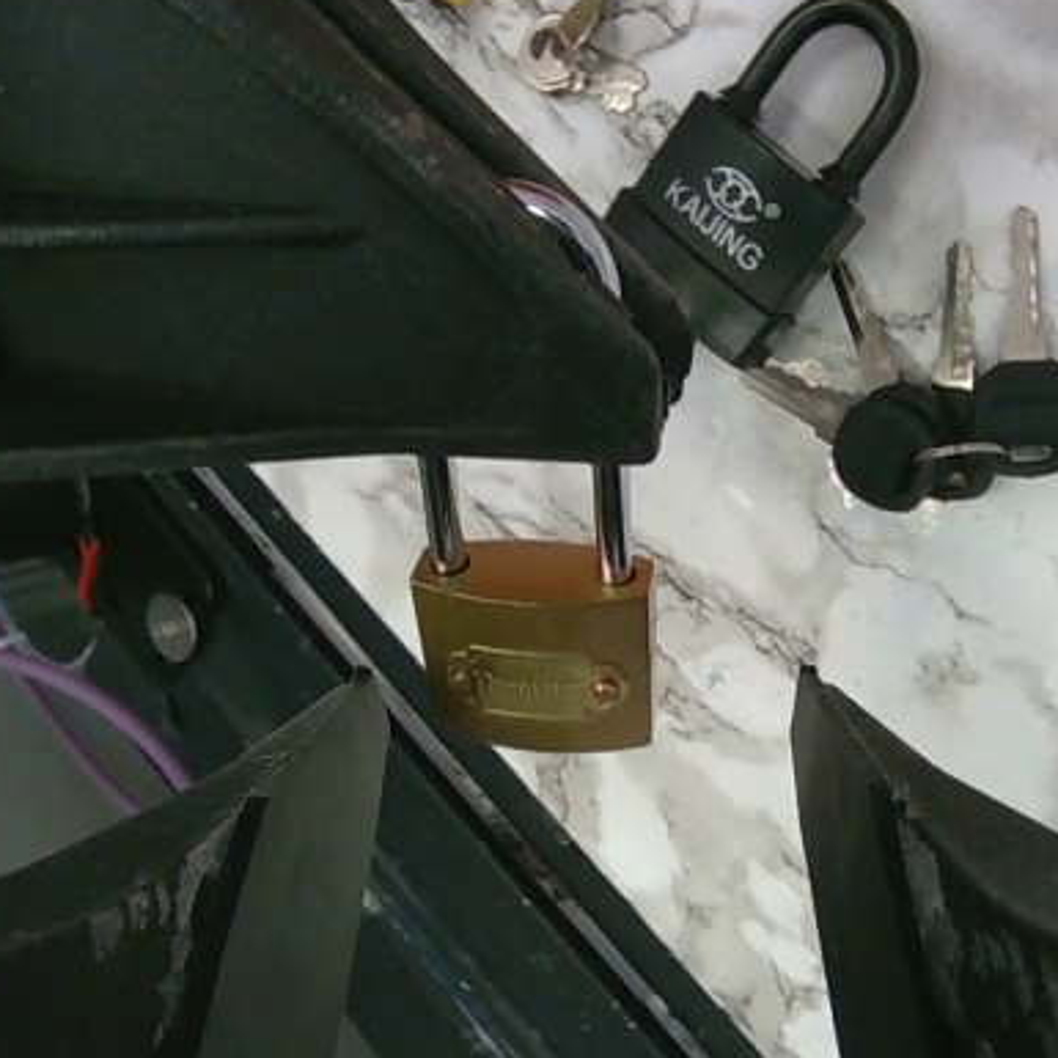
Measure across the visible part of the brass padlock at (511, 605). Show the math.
Actual span ≈ 2.9 cm
Opposite edges: (416, 605), (652, 605)
Span in the image = 652 − 416 = 236 px
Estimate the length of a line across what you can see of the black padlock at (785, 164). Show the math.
Actual span ≈ 5.2 cm
Opposite edges: (699, 97), (861, 224)
Span in the image = √((861 − 699)² + (224 − 97)²) = 206 px
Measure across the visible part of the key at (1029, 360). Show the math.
Actual span ≈ 6.4 cm
Opposite edges: (1029, 210), (1029, 476)
Span in the image = 476 − 210 = 266 px
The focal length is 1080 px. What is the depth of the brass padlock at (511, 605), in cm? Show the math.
Depth = focal length × actual span / span in the image = 1080 × 2.9 / 236 = 13.3 cm
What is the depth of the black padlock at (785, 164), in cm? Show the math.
Depth = focal length × actual span / span in the image = 1080 × 5.2 / 206 = 27.3 cm
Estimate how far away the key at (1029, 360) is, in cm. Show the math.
Depth = focal length × actual span / span in the image = 1080 × 6.4 / 266 = 26.0 cm
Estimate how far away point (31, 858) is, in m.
0.566
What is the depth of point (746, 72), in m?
0.270
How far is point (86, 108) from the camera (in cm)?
9.7
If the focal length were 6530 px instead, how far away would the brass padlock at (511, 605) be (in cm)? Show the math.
Depth = focal length × actual span / span in the image = 6530 × 2.9 / 236 = 80.2 cm
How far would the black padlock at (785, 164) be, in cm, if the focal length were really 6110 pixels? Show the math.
Depth = focal length × actual span / span in the image = 6110 × 5.2 / 206 = 154.2 cm
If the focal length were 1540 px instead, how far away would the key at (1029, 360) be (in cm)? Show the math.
Depth = focal length × actual span / span in the image = 1540 × 6.4 / 266 = 37.1 cm
